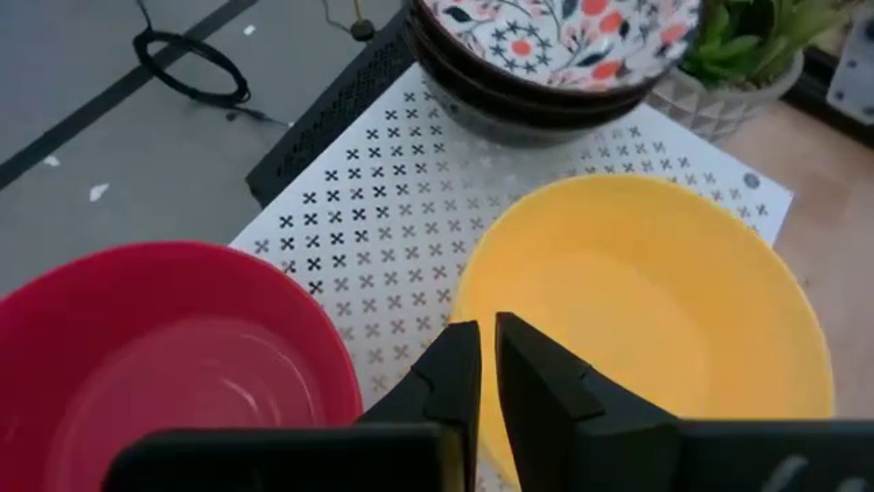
<question>How far is the red mini bowl located at (165, 340) beyond where the jaws currently end, along the gripper axis (inches)? Digits only.</question>
<answer>1.8</answer>
<question>Q: in the end effector's frame, how should the end effector translate to align with the red mini bowl located at (165, 340) (inches)?</question>
<answer>4.5 left and 1.3 down</answer>
<question>The yellow bowl located at (642, 301) closer than 2.5 inches to the fingertips? (yes/no)</question>
<answer>no</answer>
